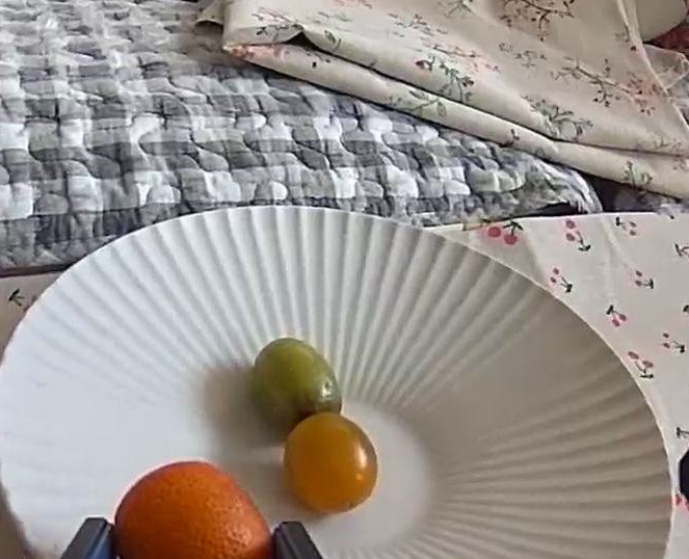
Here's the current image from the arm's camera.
Query: the depth at point (318, 452)? Give it in inches. Just the number.
Result: 9.1
Query: Depth ordering question: point (8, 48) in front of point (590, 394) relative to the camera? Return a boolean.
Result: False
Query: Please report the distance between the lens and point (206, 23). Give it in inches. Just the number.
Result: 17.8
Query: What distance separates point (601, 484) from the camera? Give it in inches. Just the number.
Result: 9.3
